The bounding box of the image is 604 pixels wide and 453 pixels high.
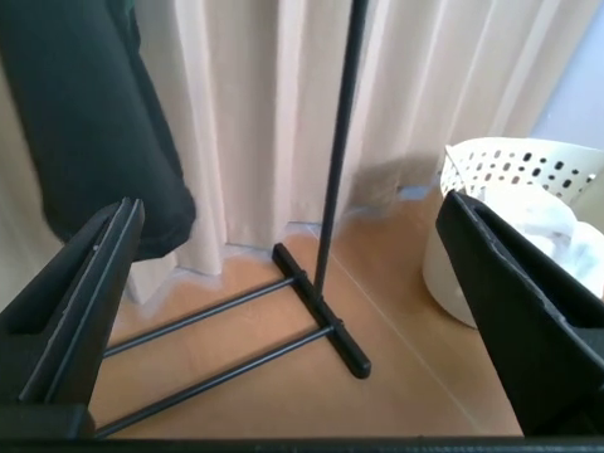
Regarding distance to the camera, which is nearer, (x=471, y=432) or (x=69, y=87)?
(x=69, y=87)

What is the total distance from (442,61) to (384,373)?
2.452 feet

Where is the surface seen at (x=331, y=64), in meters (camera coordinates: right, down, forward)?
(0.061, -0.350, 0.903)

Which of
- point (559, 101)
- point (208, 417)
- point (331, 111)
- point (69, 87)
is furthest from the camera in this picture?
point (559, 101)

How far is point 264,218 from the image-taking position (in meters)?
1.046

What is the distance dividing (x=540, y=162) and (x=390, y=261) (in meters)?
0.428

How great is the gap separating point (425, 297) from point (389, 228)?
0.266 m

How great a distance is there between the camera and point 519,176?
1082mm

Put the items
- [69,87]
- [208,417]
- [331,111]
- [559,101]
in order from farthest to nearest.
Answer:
[559,101]
[331,111]
[208,417]
[69,87]

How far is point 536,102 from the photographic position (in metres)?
1.349

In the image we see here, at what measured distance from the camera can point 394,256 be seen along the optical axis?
1.174 m

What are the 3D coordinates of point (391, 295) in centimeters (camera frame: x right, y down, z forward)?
(22.2, 17.3, 106.5)

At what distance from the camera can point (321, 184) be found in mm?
1107

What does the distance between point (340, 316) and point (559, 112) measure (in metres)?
0.985

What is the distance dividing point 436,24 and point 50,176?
34.95 inches

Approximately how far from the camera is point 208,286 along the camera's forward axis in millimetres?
1047

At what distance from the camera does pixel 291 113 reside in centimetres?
94.7

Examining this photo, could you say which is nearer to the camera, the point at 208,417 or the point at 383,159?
the point at 208,417

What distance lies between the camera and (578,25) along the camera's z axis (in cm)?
120.7

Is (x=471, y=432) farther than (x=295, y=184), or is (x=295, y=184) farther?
(x=295, y=184)

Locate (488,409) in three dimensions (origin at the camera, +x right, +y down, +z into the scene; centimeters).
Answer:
(37.0, 36.6, 85.9)

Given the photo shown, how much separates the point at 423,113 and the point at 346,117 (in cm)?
52.8

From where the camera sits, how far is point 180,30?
0.660 meters
